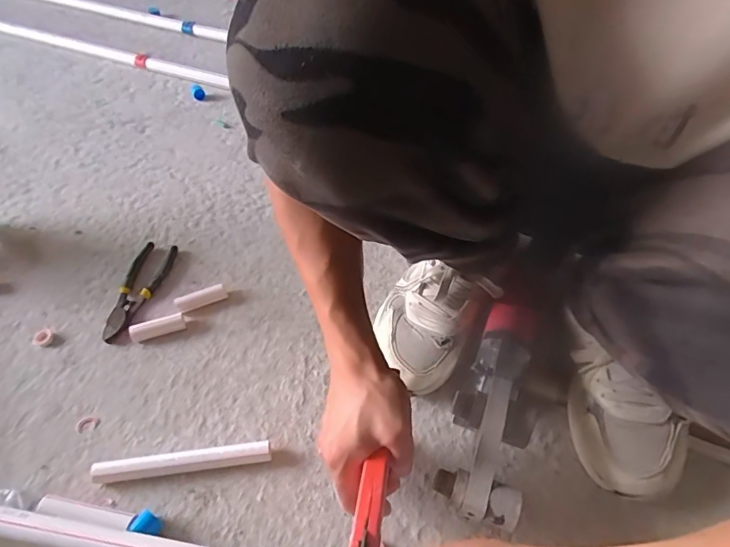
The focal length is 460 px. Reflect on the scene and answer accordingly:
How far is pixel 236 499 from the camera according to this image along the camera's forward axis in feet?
1.520

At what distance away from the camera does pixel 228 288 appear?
0.623 meters

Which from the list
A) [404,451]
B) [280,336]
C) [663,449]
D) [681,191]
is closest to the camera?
[681,191]

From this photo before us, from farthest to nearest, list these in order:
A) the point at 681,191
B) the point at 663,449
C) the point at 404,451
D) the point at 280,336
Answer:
1. the point at 280,336
2. the point at 663,449
3. the point at 404,451
4. the point at 681,191

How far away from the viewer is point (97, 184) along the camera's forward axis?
761mm

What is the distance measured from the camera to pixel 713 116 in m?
0.197

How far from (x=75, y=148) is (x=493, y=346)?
2.560 ft

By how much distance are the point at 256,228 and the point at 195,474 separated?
356mm

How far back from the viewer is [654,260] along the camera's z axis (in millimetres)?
191

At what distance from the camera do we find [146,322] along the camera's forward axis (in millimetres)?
572

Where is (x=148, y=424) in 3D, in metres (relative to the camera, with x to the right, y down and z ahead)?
(-0.239, 0.167, 0.510)

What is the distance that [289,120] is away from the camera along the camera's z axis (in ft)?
0.622

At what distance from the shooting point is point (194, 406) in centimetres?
52.4

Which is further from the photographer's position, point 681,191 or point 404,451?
point 404,451

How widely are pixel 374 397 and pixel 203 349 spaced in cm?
27.6

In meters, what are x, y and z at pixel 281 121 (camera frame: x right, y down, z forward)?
(-0.035, -0.063, 0.191)

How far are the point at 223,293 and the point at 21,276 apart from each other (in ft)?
0.943

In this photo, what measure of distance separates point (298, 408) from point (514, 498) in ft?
0.809

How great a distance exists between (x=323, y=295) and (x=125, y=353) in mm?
307

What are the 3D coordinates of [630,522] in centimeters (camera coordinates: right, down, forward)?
(26.0, 24.4, 45.2)

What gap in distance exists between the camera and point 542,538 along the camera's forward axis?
0.450 m

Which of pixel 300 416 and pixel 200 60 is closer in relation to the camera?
pixel 300 416
